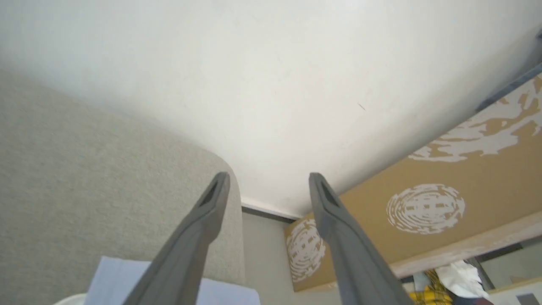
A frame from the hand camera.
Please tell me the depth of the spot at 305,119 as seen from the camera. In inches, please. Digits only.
21
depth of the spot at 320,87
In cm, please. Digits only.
48
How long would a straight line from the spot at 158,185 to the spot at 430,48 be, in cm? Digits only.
59
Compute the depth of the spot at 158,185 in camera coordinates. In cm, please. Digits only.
30
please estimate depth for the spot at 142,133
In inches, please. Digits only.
14
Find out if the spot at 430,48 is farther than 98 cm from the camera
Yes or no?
No
